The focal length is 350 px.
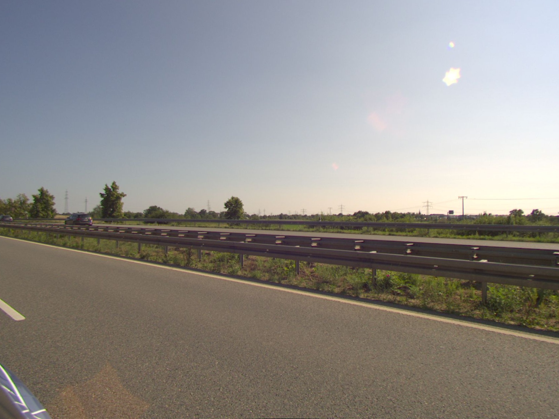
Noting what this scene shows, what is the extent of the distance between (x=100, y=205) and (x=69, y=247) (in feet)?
151

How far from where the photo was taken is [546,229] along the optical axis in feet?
54.7

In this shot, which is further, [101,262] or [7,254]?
[7,254]

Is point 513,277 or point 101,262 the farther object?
point 101,262

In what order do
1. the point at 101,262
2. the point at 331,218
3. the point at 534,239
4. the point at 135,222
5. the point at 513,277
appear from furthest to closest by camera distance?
the point at 135,222 → the point at 331,218 → the point at 534,239 → the point at 101,262 → the point at 513,277

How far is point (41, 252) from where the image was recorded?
14225mm

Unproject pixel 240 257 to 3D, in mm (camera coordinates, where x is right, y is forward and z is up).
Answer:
(-1073, 9541, -1282)

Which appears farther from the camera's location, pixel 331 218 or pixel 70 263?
pixel 331 218

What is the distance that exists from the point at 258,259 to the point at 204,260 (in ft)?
6.56

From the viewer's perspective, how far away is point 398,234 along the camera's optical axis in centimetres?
2184

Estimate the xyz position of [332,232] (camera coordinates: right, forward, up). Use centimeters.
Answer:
(385, 2502, -159)

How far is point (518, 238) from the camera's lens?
58.4 feet

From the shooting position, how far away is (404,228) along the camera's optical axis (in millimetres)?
21374

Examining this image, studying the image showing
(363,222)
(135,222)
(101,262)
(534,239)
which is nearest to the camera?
(101,262)

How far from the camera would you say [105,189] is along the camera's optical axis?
58.5 metres

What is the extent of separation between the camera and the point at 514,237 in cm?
1772

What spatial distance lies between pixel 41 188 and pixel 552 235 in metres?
89.4

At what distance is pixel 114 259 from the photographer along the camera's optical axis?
1213 centimetres

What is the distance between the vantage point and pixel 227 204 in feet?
127

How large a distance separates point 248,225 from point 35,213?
6661 centimetres

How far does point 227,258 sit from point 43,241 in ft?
50.0

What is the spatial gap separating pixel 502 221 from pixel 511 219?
522 millimetres

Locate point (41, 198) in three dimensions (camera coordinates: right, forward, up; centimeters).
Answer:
(-5175, 7694, 229)
